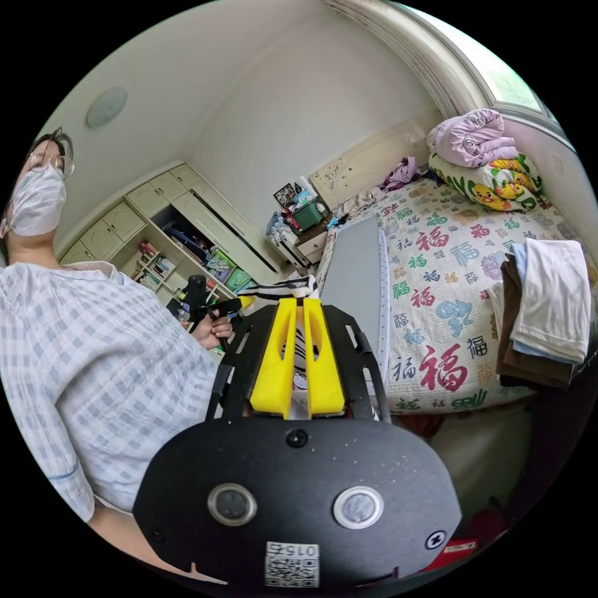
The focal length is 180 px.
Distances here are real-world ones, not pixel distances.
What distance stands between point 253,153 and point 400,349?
2643 millimetres

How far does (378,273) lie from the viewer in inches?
36.16

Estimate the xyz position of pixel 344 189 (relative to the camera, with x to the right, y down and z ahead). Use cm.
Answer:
(52.4, -136.3, 179.6)

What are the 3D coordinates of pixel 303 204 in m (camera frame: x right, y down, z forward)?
(0.035, -1.191, 1.891)

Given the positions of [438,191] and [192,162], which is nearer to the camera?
[438,191]

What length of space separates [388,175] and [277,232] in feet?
4.963

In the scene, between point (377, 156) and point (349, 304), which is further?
point (377, 156)

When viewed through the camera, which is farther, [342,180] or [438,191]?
[342,180]

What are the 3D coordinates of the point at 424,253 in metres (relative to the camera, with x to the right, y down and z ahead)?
(0.646, -0.268, 0.763)

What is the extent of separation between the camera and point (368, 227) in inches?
50.75

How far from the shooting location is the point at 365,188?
1.693 meters

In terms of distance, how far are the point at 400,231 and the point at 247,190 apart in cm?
224.6

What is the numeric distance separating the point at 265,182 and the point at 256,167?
0.815ft

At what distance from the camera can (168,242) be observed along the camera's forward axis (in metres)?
1.755

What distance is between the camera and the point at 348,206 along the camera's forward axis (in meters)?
1.682

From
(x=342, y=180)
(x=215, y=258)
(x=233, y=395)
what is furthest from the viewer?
(x=215, y=258)

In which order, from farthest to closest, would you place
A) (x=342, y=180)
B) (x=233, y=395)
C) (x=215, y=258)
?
(x=215, y=258) > (x=342, y=180) > (x=233, y=395)

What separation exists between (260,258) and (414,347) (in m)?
2.613

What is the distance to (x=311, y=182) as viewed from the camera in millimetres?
1910

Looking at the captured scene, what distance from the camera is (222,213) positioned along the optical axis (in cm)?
232.3

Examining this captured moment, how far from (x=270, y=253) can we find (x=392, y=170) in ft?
7.178

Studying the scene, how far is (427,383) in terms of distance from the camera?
0.465 metres

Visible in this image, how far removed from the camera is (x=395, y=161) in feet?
4.432
